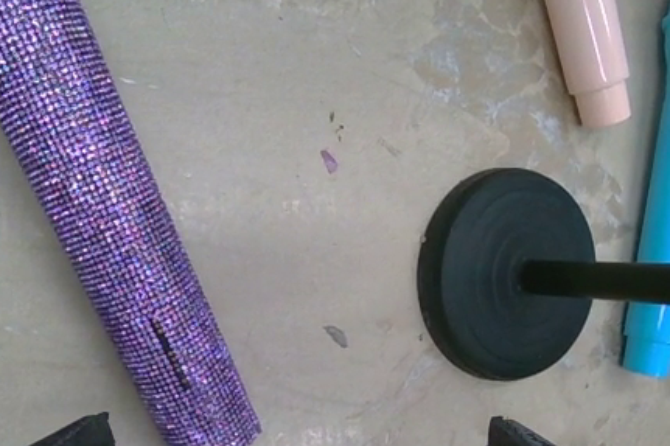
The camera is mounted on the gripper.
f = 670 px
Along the camera's viewing axis, the pink microphone is 33.3 cm out.
The lateral move that lines the hand up with the pink microphone is 13.3 cm to the right.
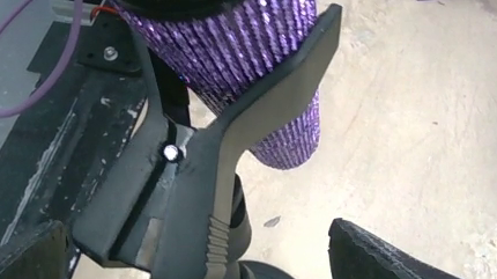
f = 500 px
Along the camera's viewing axis, the clip at pixel (207,188) is 11.9 cm out.
The lateral move that lines the hand up with the clip at pixel (207,188) is 0.4 cm to the right.
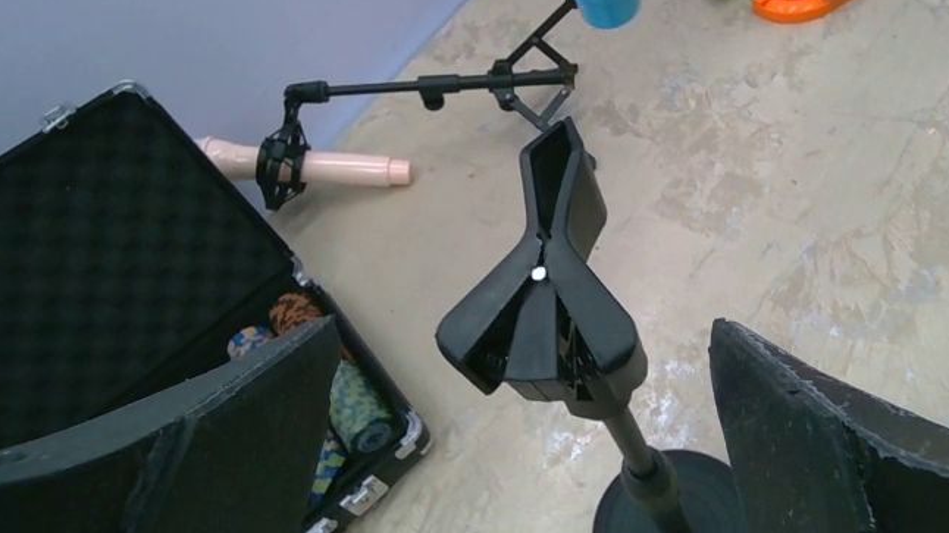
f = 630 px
Along the camera's viewing axis, the clip stand at pixel (542,301) is 15.8 cm out.
The lateral move that lines the hand up with the clip stand at pixel (542,301) is 0.4 cm to the right.
